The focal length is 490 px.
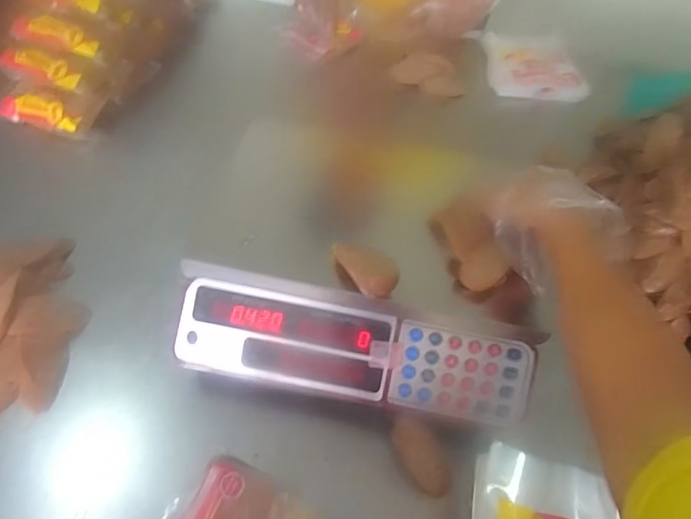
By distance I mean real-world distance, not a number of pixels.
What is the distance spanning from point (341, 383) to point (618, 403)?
243mm

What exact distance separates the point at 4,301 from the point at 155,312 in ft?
0.49

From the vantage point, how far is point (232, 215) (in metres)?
1.29

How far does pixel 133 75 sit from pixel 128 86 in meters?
0.02

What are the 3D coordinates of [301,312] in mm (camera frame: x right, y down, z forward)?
(-43, 52, 477)

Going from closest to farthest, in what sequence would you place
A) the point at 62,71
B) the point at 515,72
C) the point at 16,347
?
the point at 16,347
the point at 62,71
the point at 515,72

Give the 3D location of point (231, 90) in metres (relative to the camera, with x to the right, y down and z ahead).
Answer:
(-0.267, -0.396, 1.139)

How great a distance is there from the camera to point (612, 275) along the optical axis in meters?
0.34

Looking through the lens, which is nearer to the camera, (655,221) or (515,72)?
(655,221)

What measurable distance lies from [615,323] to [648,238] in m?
0.34

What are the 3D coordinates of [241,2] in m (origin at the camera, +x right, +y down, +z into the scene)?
(-0.216, -0.531, 1.007)

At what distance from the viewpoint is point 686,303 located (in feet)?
1.93

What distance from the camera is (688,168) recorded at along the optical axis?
1.984 ft

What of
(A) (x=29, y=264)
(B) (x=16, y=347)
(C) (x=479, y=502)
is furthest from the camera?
(A) (x=29, y=264)

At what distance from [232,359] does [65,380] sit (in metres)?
0.19

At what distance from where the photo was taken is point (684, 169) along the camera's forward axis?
1.991 feet

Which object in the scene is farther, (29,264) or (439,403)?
(29,264)

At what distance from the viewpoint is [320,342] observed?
1.565ft

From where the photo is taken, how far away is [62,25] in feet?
2.36

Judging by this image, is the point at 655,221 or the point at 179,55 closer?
the point at 655,221

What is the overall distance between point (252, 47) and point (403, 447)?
92.2cm

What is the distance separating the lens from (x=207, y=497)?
17.38 inches

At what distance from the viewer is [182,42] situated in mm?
939
